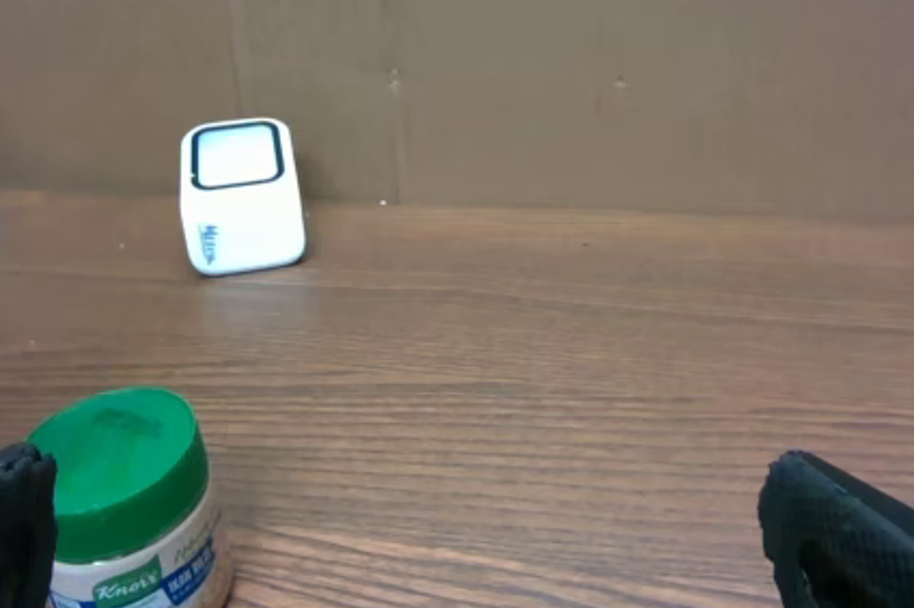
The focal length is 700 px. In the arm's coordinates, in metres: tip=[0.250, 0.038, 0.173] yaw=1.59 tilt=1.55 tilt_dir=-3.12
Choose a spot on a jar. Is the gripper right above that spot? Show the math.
Jar: pixel (141, 568)
Going straight down, the gripper lands: below the image
Error right in the image ≈ -0.107 m
Error up in the image ≈ 0.096 m
Image right, in the arm's axes = (cos(yaw), sin(yaw)) = (cos(1.59), sin(1.59)) = (-0.019, 1.000)
Image up, in the arm's axes = (-sin(yaw), cos(yaw)) = (-1.000, -0.019)
Move = error right × image right + error up × image up = -0.107 × (-0.019, 1.000) + 0.096 × (-1.000, -0.019) = (-0.094, -0.109) m
Goal = tip + move = (0.250, 0.038) + (-0.094, -0.109) = (0.156, -0.071) m
Distance to move = √((-0.094)² + (-0.109)²) = 0.144 m
Lined up (within 0.02 m)? 0.144 ≥ 0.02, so no
